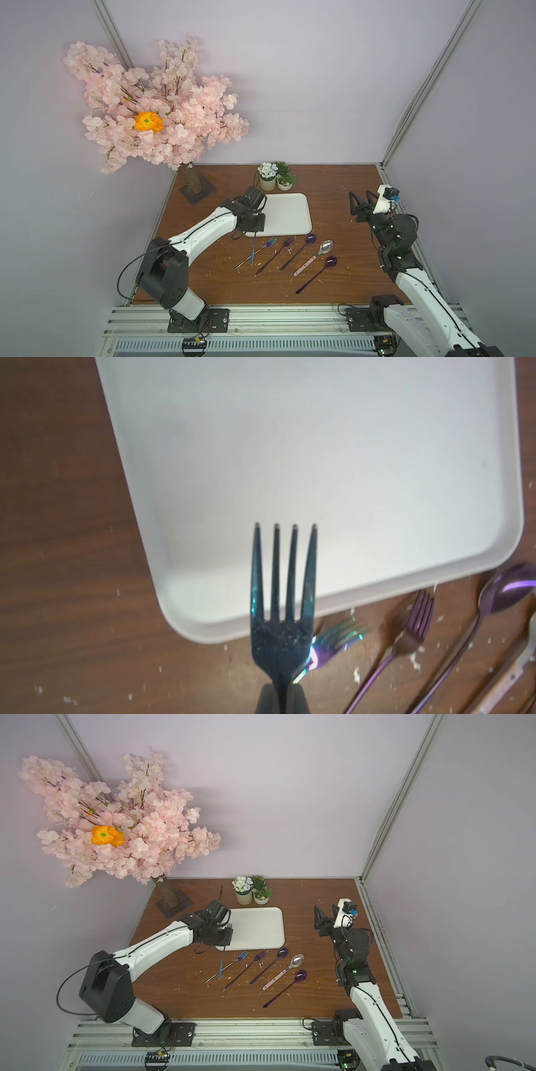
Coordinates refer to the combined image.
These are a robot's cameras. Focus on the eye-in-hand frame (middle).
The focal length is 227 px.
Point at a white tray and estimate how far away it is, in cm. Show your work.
Location: (341, 445)
Endpoints: (130, 493), (521, 471)
Apparent size = √((521 - 130)² + (493 - 471)²) = 392 px
Actual size ≈ 34.3 cm
Depth = focal length × actual size / apparent size = 227 × 34.3 / 392 = 19.9 cm
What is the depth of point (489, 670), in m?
0.236
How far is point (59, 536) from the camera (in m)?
0.161
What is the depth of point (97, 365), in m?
0.155
